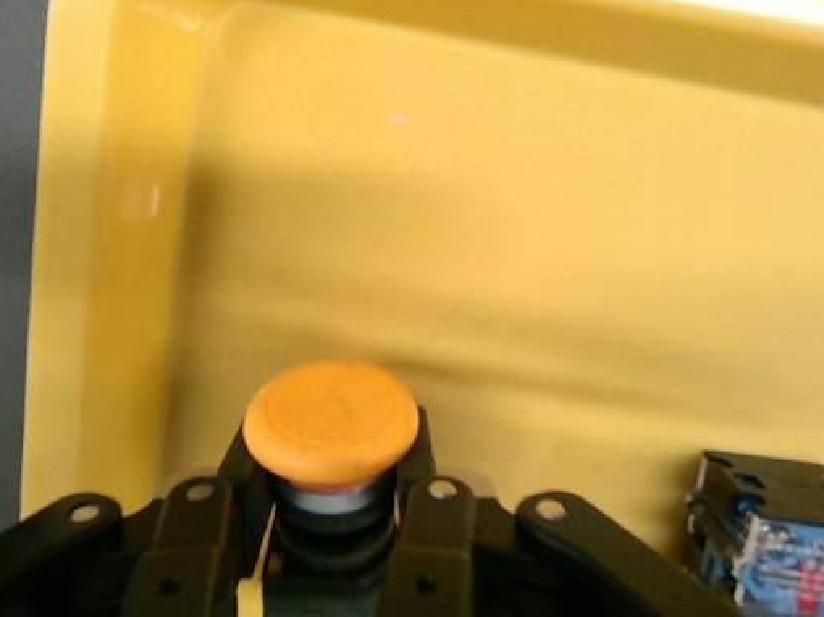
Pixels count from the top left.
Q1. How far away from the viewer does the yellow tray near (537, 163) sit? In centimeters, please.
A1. It's roughly 15.9 centimeters from the lens.

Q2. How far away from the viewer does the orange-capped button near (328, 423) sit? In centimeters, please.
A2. It's roughly 12.6 centimeters from the lens.

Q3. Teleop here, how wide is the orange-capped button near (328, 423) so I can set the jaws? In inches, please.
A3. I'd say 1.4 inches.

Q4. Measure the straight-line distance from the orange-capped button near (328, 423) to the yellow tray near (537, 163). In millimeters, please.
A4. It comes to 83 millimeters.

